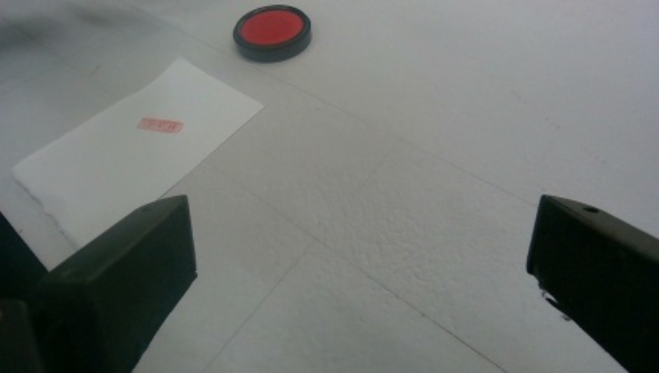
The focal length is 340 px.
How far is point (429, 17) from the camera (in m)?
0.308
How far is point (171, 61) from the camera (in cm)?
29.5
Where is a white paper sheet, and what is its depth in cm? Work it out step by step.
Location: (108, 168)
Edges: (44, 209), (230, 88)
Span in the image = sqrt((230 - 44)^2 + (209 - 88)^2) = 222 px
Physical span ≈ 15.1 cm
Distance = focal length * physical span / span in the image = 340 * 15.1 / 222 = 23.1 cm
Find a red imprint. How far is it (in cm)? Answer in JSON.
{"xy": [165, 126], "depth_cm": 25.2}
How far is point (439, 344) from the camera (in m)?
0.162
